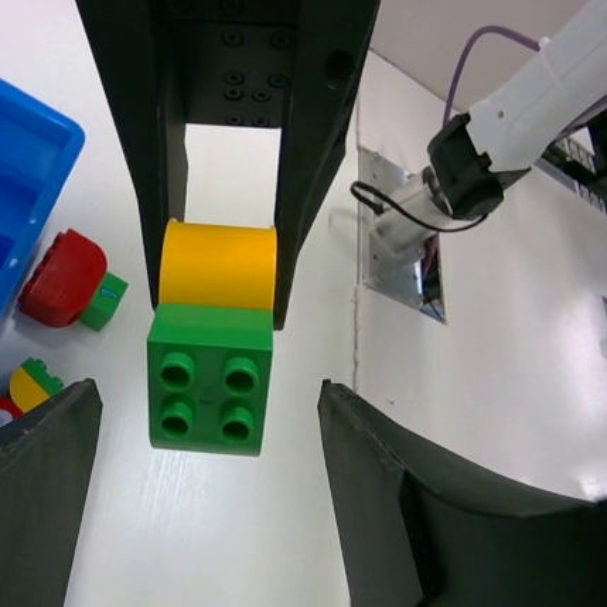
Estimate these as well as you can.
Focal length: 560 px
**Question:** With the camera held level facing south, which way from centre lies the green lego at (95, 316), west or east?
a) east
b) west
**Answer:** a)

**Question:** If the only one of the green brick at (208, 354) and the green lego at (95, 316) left unmoved is the one nearest the lens, is the green lego at (95, 316) left unmoved?
a) no
b) yes
**Answer:** a)

**Question:** Would nudging the green brick at (208, 354) rightward in the camera's view give it more room from the green lego at (95, 316)?
a) yes
b) no
**Answer:** a)

